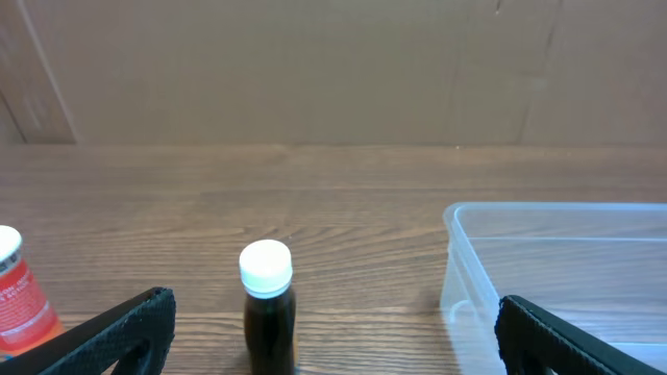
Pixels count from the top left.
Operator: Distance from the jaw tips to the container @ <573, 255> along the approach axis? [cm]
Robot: About 16.3 cm
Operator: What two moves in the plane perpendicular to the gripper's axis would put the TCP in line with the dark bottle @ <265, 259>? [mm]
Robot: Left: 39 mm and down: 49 mm
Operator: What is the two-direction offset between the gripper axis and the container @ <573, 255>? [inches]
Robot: Right: 8.1 in and down: 4.2 in
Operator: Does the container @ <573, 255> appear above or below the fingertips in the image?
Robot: Above
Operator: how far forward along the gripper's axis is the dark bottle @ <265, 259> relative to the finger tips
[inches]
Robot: About 3.3 in
